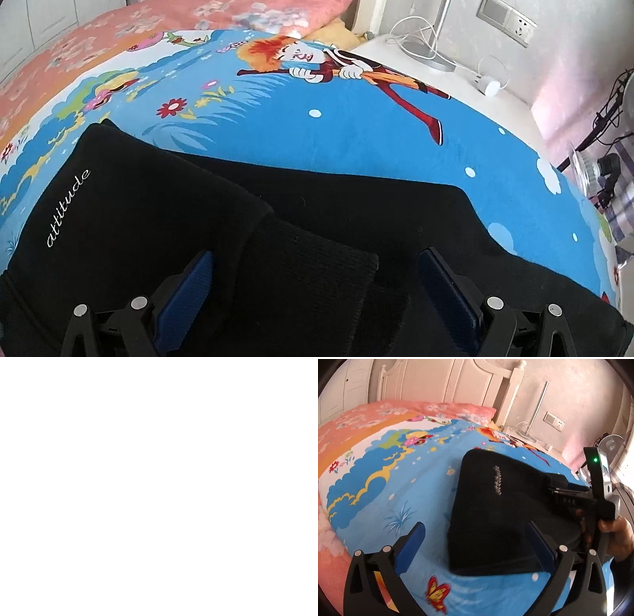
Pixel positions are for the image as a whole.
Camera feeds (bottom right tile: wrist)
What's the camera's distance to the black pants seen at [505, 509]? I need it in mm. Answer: Roughly 156mm.
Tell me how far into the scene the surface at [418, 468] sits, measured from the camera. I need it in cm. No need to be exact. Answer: Roughly 22cm.
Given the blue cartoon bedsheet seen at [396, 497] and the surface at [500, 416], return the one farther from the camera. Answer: The surface at [500, 416].
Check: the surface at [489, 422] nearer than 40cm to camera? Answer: No.
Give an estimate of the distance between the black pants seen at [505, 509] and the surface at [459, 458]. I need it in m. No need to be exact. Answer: Roughly 0.17m.
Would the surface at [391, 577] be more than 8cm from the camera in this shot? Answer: No.
